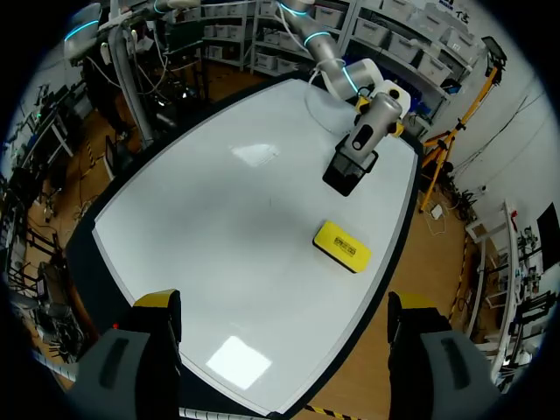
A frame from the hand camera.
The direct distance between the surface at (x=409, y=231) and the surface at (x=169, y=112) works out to 87 inches.
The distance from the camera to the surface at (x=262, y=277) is 12 inches.
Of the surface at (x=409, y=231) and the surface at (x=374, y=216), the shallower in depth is the surface at (x=374, y=216).
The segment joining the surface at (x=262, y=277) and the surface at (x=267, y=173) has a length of 8 inches.
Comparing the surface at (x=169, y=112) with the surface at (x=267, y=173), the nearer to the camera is the surface at (x=267, y=173).
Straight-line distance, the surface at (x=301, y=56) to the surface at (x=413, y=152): 81 inches.
